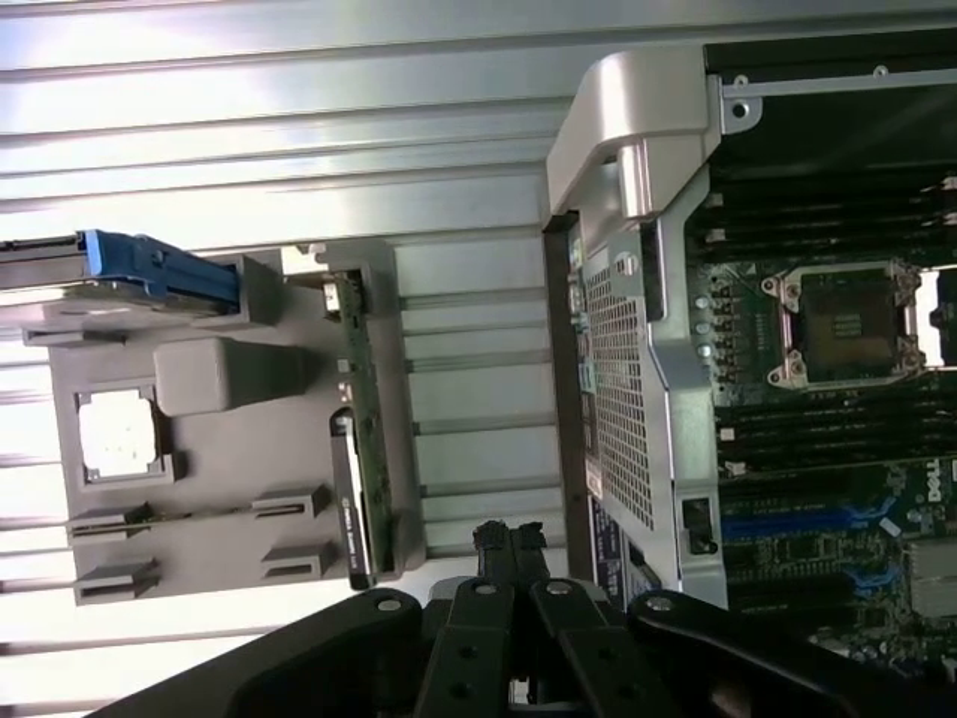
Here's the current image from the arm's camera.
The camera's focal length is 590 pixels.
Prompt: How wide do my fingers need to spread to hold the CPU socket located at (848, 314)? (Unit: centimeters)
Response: roughly 8.2 cm

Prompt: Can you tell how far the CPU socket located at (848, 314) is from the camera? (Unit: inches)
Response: 13.9 in.

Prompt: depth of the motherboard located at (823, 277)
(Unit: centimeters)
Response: Somewhere near 35.4 cm.

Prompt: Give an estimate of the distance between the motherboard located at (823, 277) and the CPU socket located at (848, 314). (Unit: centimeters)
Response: Best guess: 2.8 cm.

